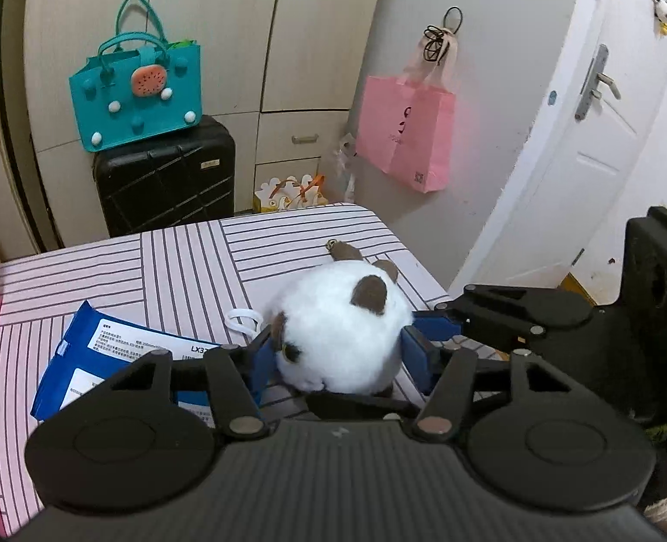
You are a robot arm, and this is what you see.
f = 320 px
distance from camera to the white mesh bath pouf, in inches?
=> can't see any white mesh bath pouf
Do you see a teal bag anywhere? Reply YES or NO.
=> YES
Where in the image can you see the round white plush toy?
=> (339,327)
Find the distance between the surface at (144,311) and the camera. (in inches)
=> 7
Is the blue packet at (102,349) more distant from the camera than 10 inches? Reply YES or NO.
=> NO
